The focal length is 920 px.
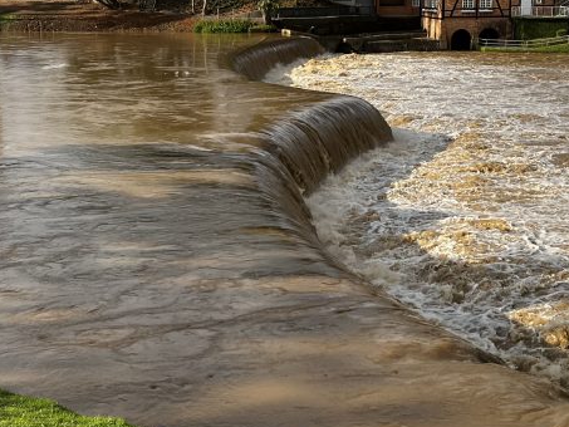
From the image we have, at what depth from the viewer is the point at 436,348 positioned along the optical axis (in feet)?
35.1

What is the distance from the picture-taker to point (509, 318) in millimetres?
13311

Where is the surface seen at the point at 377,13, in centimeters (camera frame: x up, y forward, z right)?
(1560, 7105, 724)

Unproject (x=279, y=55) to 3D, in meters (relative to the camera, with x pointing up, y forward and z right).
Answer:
(8.26, 48.05, -0.25)

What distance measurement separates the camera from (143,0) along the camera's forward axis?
75.5m

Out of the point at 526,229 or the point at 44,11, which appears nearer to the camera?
the point at 526,229

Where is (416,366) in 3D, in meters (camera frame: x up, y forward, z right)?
(-1.69, 10.21, 1.46)

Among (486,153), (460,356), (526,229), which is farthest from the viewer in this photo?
(486,153)

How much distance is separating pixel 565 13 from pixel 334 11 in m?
16.8

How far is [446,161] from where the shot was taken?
24.3 metres

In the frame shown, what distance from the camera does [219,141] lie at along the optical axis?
71.4ft

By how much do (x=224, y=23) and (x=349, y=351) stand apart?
179ft

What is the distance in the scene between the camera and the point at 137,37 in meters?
63.2

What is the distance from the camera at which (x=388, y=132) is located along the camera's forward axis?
27.6 metres

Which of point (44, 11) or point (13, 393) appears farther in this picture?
point (44, 11)

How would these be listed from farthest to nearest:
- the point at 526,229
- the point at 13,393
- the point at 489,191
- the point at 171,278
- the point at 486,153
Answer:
the point at 486,153 > the point at 489,191 > the point at 526,229 > the point at 171,278 > the point at 13,393

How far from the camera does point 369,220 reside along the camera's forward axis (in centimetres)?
1884

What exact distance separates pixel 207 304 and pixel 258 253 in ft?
6.63

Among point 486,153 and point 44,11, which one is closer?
point 486,153

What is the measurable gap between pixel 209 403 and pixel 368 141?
698 inches

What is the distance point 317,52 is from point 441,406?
47.2 meters

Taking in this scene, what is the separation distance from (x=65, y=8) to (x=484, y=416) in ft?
238

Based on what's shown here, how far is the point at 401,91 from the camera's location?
3851 cm
